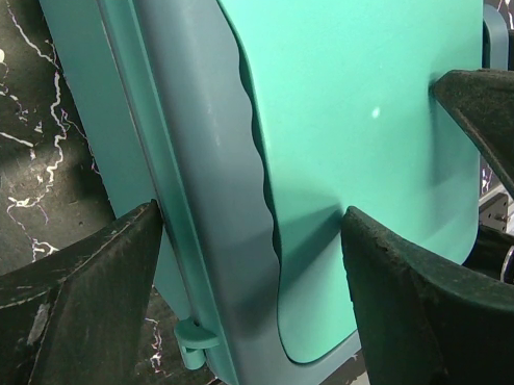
If the jaws kept going straight ahead, would they pass within 3 centimetres of the teal container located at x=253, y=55? Yes or no?
=> no
